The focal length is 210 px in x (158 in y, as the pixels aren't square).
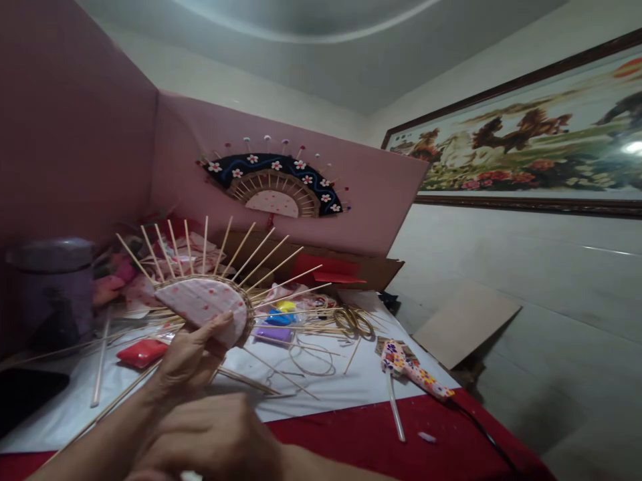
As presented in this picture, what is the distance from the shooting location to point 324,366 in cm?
37.2

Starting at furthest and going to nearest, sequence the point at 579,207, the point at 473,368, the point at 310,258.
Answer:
the point at 473,368 → the point at 579,207 → the point at 310,258

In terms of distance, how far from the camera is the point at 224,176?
516 millimetres

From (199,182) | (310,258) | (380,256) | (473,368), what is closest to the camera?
(199,182)

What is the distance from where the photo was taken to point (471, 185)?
1534 mm

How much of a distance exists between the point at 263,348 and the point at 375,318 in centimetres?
34.3

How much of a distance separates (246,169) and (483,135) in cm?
168.6

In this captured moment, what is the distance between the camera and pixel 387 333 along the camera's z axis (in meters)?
0.54

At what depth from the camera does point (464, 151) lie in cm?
157.8

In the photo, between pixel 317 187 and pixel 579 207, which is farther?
pixel 579 207

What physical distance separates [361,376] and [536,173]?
1582 millimetres

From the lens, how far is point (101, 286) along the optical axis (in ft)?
1.14

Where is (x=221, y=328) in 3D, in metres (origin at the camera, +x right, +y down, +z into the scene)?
(-0.133, 0.156, 0.263)

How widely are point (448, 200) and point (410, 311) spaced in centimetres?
114.8

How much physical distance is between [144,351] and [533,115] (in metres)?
2.06

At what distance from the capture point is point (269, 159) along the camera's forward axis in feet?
1.75

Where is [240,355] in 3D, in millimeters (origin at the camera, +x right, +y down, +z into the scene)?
(-142, 269, 352)

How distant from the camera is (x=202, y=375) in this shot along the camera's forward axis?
0.751 ft

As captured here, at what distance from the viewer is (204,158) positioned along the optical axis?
0.49 metres

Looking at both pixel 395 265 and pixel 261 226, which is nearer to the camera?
pixel 261 226

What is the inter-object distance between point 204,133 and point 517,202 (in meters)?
1.60

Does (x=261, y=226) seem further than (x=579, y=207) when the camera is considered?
No

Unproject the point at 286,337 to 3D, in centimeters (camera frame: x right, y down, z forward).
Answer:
(-7.0, 25.3, 40.3)
